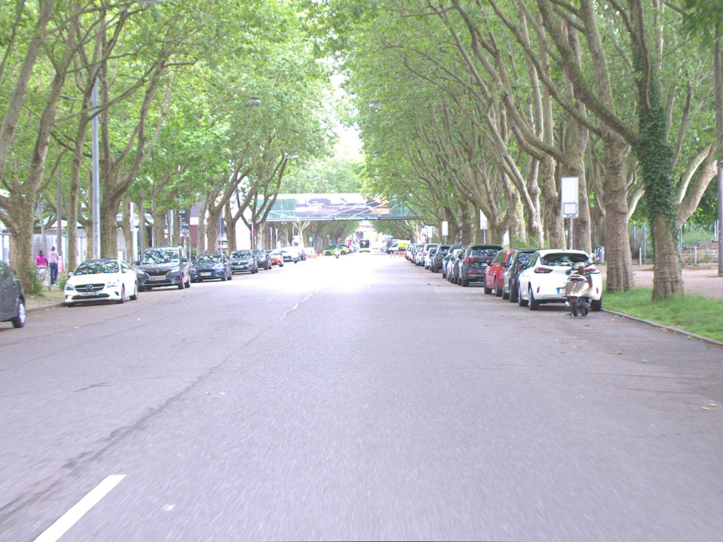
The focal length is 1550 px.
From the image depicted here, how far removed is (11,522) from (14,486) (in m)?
1.26

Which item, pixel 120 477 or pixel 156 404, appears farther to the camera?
pixel 156 404

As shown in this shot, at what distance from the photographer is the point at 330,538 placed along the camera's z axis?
801 centimetres

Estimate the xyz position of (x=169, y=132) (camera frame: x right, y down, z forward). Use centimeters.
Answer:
(-984, -705, 7944)

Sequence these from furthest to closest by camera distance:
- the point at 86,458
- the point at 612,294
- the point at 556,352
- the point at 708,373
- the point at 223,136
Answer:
the point at 223,136 > the point at 612,294 > the point at 556,352 > the point at 708,373 > the point at 86,458

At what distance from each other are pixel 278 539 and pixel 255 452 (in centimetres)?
332

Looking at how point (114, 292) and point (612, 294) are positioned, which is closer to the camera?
point (612, 294)

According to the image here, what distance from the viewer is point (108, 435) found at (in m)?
12.3

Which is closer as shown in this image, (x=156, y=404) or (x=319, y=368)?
(x=156, y=404)

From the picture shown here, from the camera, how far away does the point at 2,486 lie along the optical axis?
32.0ft

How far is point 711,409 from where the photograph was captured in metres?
14.8

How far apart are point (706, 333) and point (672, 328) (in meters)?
2.37

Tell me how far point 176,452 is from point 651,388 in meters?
7.34

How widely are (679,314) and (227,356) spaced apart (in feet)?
48.1

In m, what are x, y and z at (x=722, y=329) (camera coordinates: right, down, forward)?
(6.40, 1.03, 27.32)

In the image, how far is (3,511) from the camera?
8.90m

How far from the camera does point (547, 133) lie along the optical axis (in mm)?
60409

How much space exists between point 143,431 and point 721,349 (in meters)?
13.4

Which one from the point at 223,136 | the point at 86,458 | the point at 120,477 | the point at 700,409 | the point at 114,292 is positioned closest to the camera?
the point at 120,477

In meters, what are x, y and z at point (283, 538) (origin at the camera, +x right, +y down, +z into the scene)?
(-0.40, 1.38, 8.02)

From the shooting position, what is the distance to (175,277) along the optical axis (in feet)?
200

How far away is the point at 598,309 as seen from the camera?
32.6 m

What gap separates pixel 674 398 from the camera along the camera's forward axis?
15.8 metres
